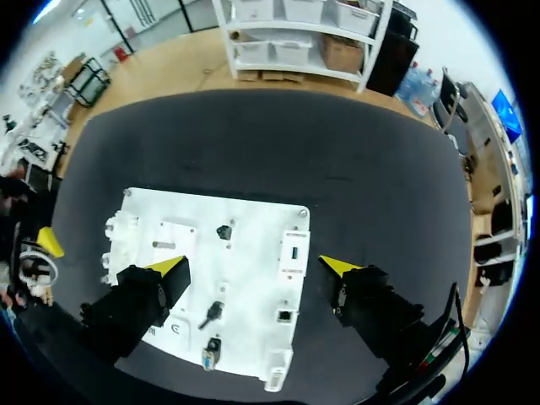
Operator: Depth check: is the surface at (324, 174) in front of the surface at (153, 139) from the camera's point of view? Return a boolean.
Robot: True
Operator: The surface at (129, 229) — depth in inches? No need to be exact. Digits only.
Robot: 8
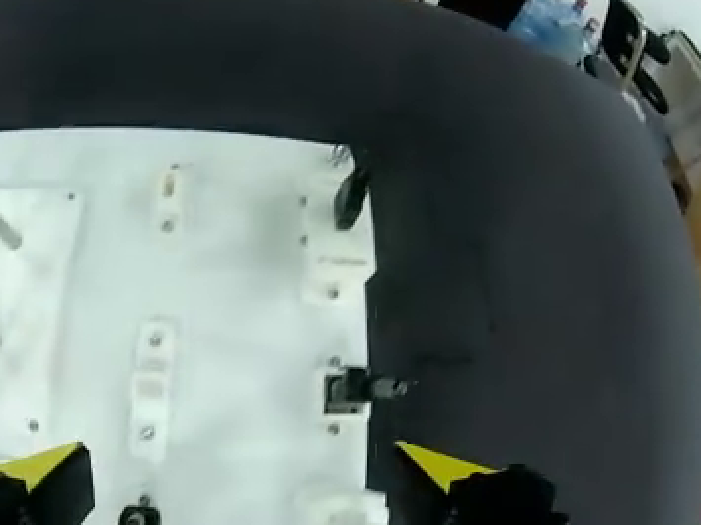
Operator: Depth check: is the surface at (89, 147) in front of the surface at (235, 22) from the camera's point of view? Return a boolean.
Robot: True
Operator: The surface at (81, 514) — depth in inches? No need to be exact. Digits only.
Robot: 3
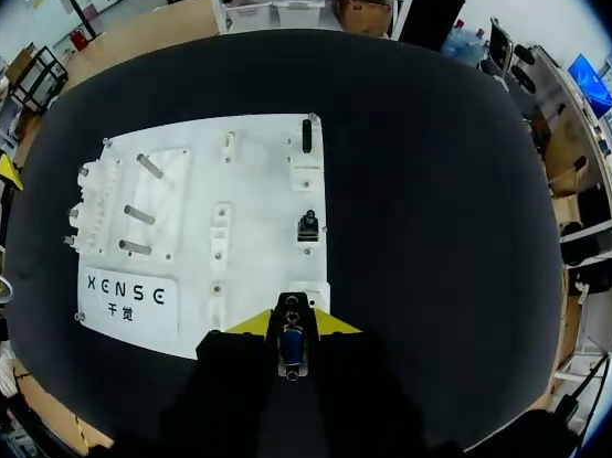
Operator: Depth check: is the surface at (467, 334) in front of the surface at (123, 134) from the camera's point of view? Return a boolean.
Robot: True
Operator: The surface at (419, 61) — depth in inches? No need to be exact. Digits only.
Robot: 11
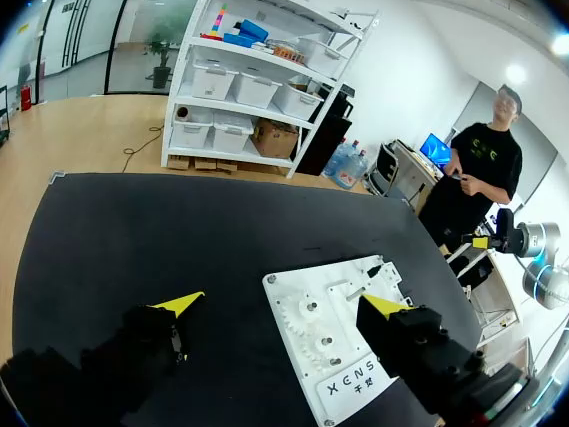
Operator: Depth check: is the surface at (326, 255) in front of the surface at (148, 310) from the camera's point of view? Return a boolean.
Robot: False
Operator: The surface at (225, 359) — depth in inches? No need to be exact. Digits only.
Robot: 8
